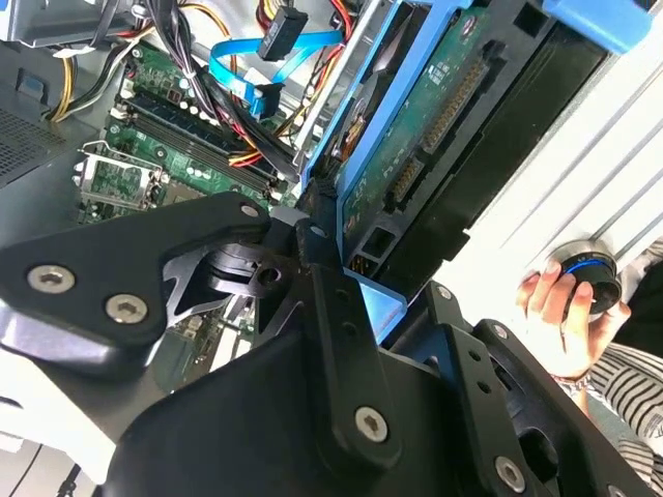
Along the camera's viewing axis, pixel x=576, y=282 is 41.3 cm out.
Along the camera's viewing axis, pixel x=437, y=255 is 12.1 cm out.
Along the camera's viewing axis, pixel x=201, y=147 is 35.9 cm out.
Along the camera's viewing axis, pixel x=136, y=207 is 40.1 cm out.
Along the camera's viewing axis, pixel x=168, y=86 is 34.6 cm out.
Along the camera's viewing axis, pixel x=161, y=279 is 7.6 cm out.
